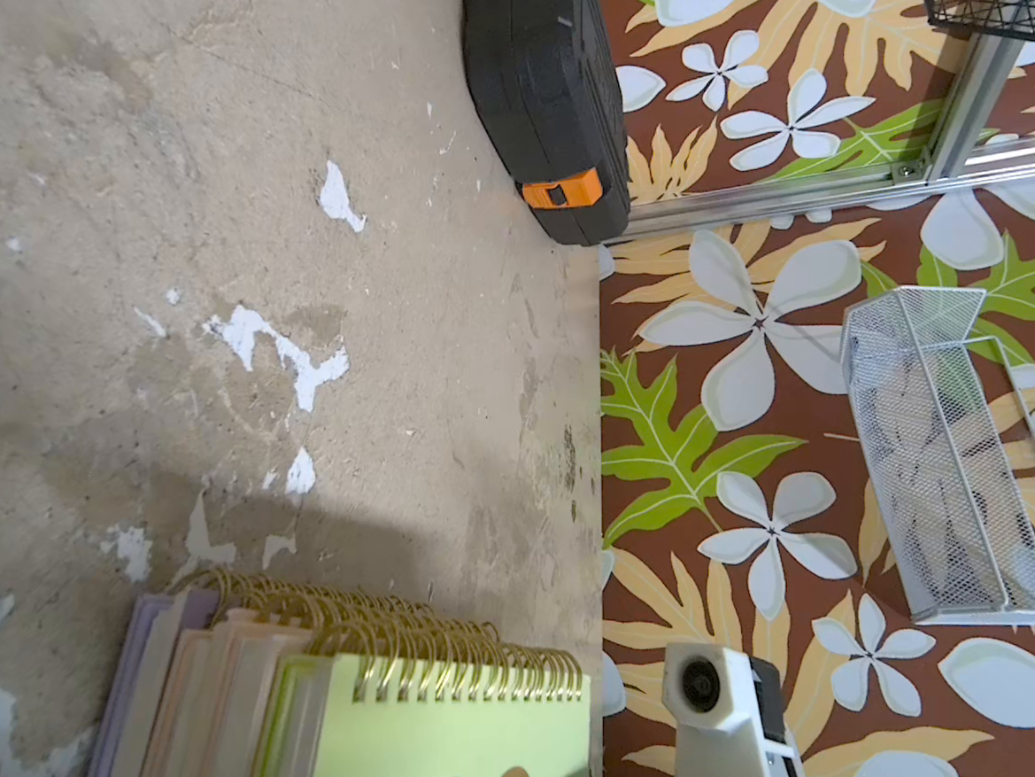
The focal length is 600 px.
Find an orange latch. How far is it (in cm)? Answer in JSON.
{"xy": [575, 191], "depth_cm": 43.3}
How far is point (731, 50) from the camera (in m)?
0.587
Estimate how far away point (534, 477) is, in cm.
43.2
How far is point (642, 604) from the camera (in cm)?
67.1
